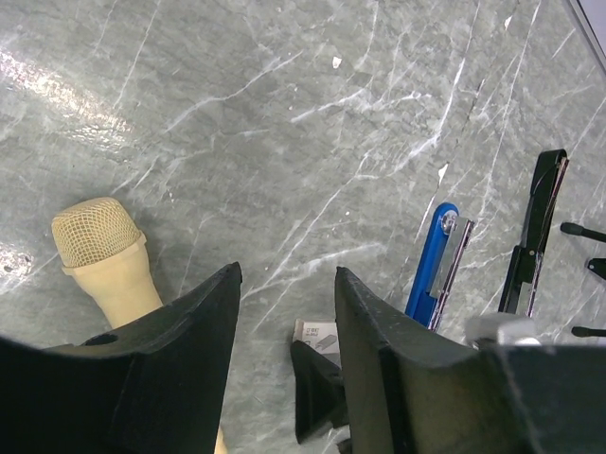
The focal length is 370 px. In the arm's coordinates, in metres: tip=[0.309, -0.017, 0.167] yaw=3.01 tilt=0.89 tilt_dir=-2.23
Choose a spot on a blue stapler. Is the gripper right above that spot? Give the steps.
Blue stapler: pixel (449, 234)
Where the gripper would land: (186, 227)
Error right in the picture ≈ 0.280 m
Error up in the picture ≈ -0.022 m
Picture right, in the arm's axes = (cos(yaw), sin(yaw)) = (cos(3.01), sin(3.01)) = (-0.991, 0.131)
Picture up, in the arm's axes = (-sin(yaw), cos(yaw)) = (-0.131, -0.991)
Move = error right × picture right + error up × picture up = 0.280 × (-0.991, 0.131) + (-0.022) × (-0.131, -0.991) = (-0.275, 0.058) m
New position = tip + move = (0.309, -0.017) + (-0.275, 0.058) = (0.034, 0.041) m
Length of the move = √((-0.275)² + 0.058²) = 0.281 m
Lined up (within 0.02 m)? 0.281 ≥ 0.02, so no
